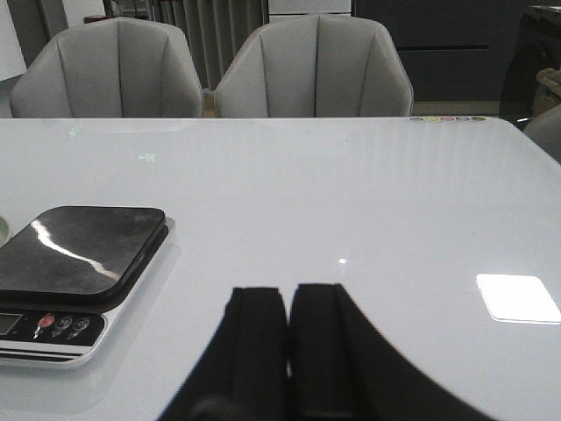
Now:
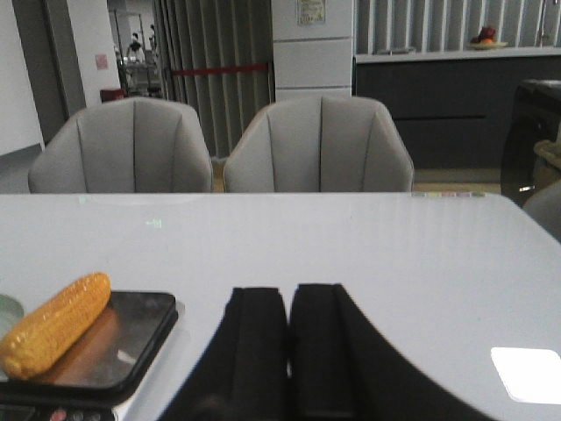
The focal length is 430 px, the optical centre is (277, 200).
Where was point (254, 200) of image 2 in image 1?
[246, 124]
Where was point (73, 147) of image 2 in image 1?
[55, 70]
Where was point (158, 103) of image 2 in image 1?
[143, 24]
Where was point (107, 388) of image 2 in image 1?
[95, 295]
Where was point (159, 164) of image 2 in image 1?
[147, 89]
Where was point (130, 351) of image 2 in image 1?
[118, 261]
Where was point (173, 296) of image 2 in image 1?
[162, 212]
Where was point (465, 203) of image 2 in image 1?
[463, 126]
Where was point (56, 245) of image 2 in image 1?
[41, 166]
